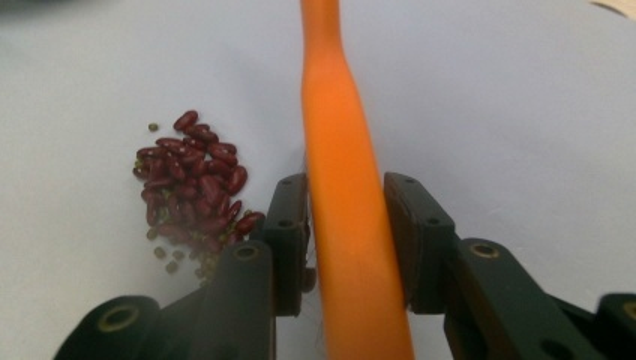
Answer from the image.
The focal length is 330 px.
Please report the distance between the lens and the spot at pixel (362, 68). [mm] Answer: Depth: 212mm.
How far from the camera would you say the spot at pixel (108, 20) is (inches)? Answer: It's roughly 9.3in from the lens.
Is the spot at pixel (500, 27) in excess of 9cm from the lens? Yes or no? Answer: yes
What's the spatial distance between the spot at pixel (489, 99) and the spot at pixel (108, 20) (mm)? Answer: That's roughly 270mm.
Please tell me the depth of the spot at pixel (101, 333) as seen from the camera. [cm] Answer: Estimated at 5.1cm.
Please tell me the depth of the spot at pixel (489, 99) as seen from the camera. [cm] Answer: Depth: 20.0cm.
